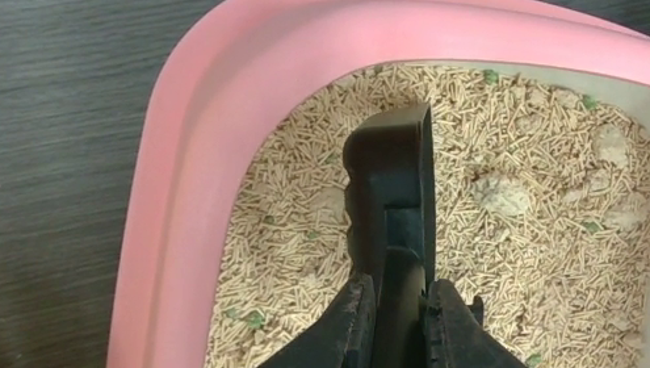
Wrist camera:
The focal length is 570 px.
the depth at pixel x=50, y=212?
A) 34 millimetres
B) 69 millimetres
C) 141 millimetres
D) 290 millimetres
D
Based on this photo, what's the distance between pixel x=50, y=212 and pixel x=369, y=214?
A) 39 millimetres
B) 394 millimetres
C) 84 millimetres
D) 182 millimetres
D
From this vantage point, how far off is pixel x=369, y=214?
A) 95 millimetres
B) 330 millimetres
C) 178 millimetres
C
